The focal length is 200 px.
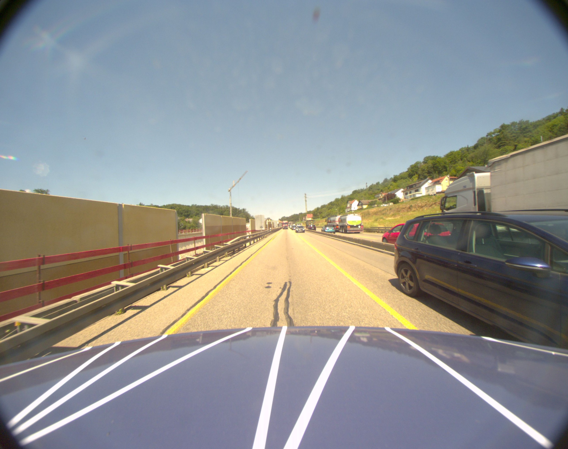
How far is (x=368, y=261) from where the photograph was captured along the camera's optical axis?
27.6 ft

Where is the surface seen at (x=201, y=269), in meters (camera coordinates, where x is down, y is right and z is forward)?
(1.37, -2.72, 6.45)

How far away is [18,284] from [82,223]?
270 cm

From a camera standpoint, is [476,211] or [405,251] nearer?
[405,251]

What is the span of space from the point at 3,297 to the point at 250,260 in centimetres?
752

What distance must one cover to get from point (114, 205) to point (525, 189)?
17027mm

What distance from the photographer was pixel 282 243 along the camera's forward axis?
18.1 m

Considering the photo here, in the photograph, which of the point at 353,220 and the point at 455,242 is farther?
the point at 353,220

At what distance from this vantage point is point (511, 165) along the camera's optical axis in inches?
298

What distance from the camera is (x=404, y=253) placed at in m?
4.10

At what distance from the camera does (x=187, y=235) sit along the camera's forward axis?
58.9 m

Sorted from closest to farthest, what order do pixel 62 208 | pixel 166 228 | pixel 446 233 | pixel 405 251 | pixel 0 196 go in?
pixel 446 233 < pixel 405 251 < pixel 0 196 < pixel 62 208 < pixel 166 228

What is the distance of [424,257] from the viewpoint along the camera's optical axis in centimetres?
346

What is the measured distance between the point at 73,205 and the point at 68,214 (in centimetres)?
40

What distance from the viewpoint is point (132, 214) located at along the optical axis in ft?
34.5

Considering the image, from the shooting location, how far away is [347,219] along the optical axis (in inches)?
1140

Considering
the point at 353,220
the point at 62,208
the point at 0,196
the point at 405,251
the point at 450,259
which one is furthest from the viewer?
the point at 353,220

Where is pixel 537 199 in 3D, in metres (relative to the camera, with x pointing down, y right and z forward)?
(-0.95, 8.80, 6.94)

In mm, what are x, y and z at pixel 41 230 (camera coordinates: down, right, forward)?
(128, -8066, 6590)

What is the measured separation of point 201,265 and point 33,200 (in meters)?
5.74

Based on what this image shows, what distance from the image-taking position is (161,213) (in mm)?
12883

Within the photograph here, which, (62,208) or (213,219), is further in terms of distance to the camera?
(213,219)

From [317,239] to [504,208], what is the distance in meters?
14.5
